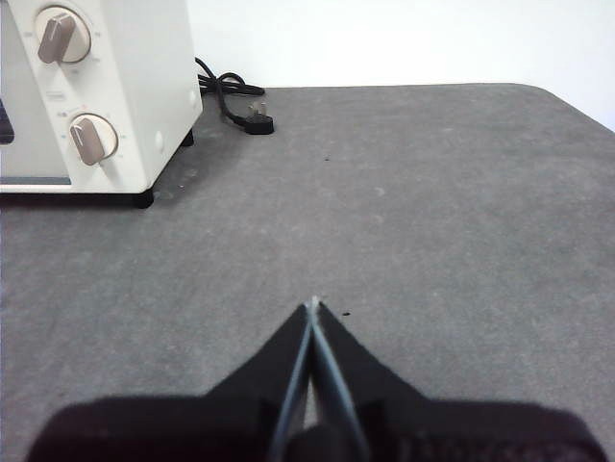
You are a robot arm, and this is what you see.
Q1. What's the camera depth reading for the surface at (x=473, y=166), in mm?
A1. 471 millimetres

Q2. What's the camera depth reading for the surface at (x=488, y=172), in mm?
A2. 460 millimetres

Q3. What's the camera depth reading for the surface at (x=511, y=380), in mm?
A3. 247 millimetres

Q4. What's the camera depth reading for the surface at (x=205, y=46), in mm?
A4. 692 millimetres

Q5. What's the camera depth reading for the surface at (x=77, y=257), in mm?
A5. 341 millimetres

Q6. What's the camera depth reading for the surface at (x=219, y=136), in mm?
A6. 549 millimetres

